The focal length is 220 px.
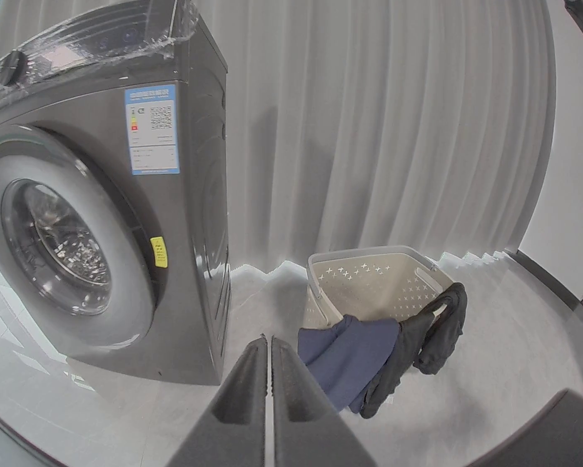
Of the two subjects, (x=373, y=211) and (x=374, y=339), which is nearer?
(x=374, y=339)

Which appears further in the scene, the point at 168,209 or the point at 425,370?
the point at 425,370

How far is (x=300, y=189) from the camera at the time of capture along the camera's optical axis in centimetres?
92.9

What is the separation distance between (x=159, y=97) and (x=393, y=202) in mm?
1004

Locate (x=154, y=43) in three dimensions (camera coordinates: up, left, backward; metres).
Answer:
(0.211, 0.144, -0.157)

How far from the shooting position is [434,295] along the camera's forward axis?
0.570 m

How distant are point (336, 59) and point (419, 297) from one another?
0.847 metres

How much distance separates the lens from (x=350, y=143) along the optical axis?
842 millimetres

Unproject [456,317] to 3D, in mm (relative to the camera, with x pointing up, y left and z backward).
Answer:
(-199, -393, -434)

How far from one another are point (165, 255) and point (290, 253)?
0.811 meters

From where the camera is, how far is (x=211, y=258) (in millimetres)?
426

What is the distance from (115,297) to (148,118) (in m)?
0.301

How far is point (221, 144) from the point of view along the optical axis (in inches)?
20.10

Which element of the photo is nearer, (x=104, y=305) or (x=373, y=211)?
(x=104, y=305)

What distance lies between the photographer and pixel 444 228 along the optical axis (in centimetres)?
111.8

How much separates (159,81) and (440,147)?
1.119m

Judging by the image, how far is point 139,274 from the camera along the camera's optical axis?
0.257 meters

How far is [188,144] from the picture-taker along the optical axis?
24.4 centimetres

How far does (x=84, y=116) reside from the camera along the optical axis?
7.11 inches

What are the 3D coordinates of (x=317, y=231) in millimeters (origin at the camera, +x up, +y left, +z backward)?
(10, -115, -961)

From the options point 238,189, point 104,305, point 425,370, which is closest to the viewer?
point 104,305

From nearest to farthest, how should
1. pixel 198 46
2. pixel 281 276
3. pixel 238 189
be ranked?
pixel 198 46 < pixel 238 189 < pixel 281 276

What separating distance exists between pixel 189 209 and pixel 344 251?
44.3 centimetres
